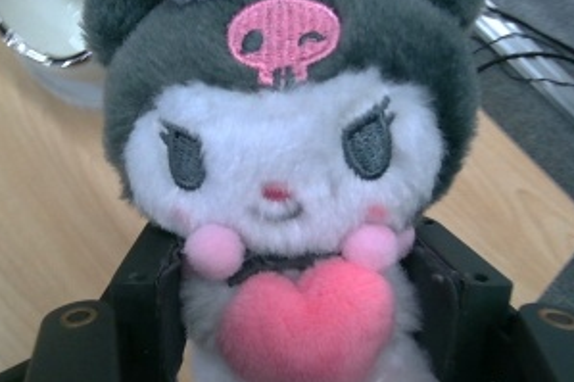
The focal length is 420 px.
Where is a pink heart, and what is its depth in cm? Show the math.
Position in the image: (306, 329)
Edges: (235, 299), (377, 356)
Size in the image = √((377 - 235)² + (356 - 299)²) = 153 px
Real size ≈ 2.6 cm
Depth = focal length · real size / size in the image = 420 · 2.6 / 153 = 7.1 cm
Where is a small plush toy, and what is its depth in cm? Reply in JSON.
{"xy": [290, 100], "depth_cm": 7.1}
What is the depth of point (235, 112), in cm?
7.1
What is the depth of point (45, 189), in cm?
30.7
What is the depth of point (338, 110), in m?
0.070
